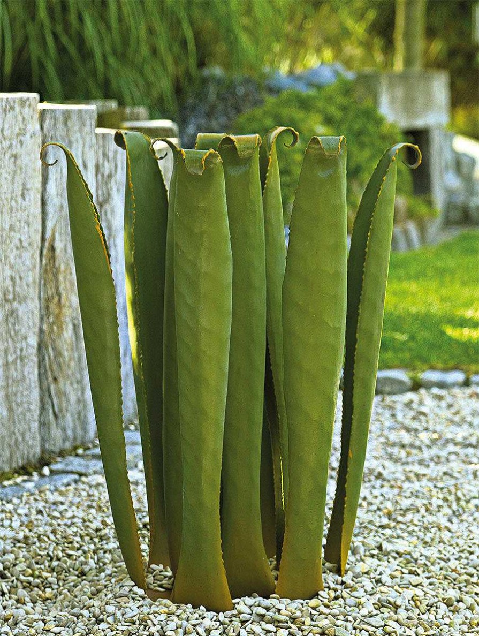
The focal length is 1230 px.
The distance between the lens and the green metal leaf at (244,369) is 8 ft.
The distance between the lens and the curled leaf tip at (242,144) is 8 ft.
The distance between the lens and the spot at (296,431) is 8 ft.
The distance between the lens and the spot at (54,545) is 9 ft.
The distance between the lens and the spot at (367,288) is 8 ft.
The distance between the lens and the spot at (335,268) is 8 ft.
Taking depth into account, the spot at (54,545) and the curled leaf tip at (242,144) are 4 ft apart.
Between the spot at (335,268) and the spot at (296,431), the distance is 1 ft.
